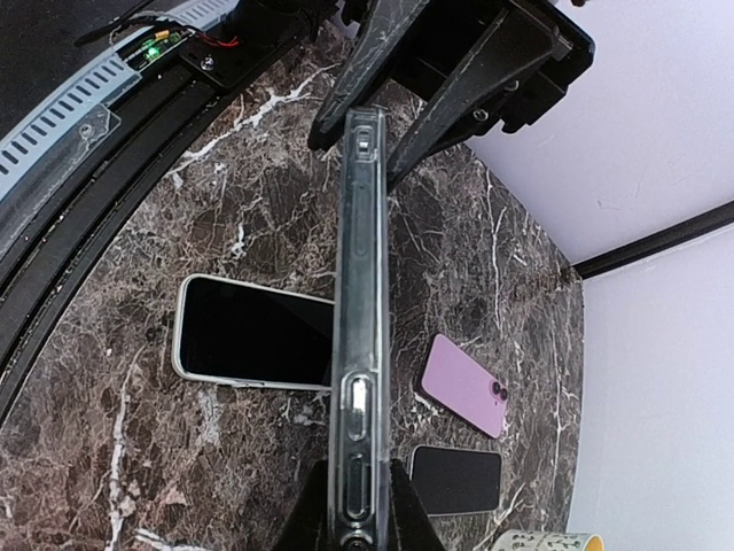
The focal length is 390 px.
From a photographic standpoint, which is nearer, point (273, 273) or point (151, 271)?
point (151, 271)

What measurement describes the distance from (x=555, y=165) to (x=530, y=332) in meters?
0.308

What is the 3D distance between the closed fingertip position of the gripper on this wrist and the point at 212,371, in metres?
0.187

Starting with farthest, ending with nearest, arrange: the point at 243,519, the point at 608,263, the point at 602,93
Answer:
the point at 608,263
the point at 602,93
the point at 243,519

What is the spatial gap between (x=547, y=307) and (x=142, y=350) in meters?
0.589

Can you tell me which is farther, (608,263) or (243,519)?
(608,263)

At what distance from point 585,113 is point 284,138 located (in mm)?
486

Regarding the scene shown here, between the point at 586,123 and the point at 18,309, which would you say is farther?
the point at 586,123

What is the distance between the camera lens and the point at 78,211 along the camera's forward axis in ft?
0.764

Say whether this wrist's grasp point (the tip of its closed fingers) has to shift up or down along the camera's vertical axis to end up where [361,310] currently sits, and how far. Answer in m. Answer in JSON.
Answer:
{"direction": "up", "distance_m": 0.045}

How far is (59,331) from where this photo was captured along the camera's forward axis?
0.674 feet

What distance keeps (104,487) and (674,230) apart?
0.937m

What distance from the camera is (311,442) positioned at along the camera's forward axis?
29.2 cm

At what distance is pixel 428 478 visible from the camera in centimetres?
33.9

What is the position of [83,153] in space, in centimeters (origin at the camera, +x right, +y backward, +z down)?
(-20.9, -24.1, -9.4)

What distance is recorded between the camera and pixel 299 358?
0.298m

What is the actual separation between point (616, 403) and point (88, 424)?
74.3 centimetres

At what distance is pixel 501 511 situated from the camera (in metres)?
0.396

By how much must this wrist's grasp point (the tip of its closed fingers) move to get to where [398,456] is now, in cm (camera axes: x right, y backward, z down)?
(3.9, -24.3, 11.4)

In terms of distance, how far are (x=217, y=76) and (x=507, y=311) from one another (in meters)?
0.460

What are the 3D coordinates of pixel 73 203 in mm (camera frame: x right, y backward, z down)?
(-210, -238, -54)

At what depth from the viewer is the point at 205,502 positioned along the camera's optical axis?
22.8cm

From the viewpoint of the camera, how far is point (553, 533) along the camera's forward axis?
337 millimetres

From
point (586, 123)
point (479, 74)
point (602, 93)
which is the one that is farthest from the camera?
point (586, 123)

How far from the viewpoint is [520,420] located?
0.465 meters

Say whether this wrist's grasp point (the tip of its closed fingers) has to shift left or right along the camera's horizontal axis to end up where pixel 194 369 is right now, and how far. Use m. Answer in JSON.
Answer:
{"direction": "left", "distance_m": 0.109}

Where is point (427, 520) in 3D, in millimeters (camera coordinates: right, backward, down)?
(13, -63, 46)
